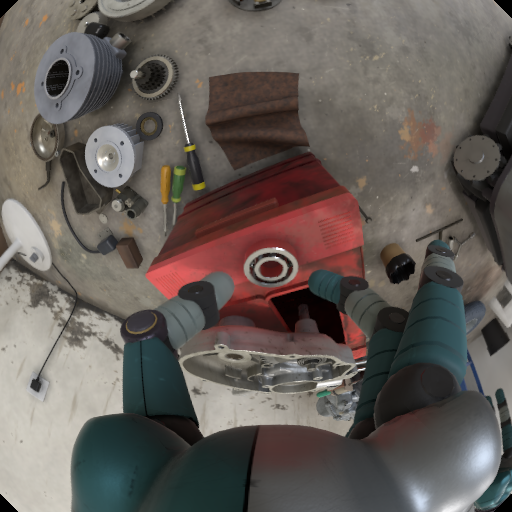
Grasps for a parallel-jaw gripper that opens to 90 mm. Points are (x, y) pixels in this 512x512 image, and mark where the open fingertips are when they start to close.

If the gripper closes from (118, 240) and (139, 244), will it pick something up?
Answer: Yes

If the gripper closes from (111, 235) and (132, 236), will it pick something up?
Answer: No

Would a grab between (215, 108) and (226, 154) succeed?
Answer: No

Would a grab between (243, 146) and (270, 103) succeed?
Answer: No

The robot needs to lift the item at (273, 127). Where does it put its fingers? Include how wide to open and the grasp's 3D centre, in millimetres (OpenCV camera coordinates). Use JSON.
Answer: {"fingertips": [[250, 99], [262, 149]], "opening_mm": 90, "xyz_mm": [0, -214, 297]}

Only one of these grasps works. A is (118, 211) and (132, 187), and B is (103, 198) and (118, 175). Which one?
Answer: A

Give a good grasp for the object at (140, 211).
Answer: [[116, 195], [144, 212]]

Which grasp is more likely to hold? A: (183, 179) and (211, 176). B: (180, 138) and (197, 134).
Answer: B

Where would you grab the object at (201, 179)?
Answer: [[177, 153], [206, 148]]

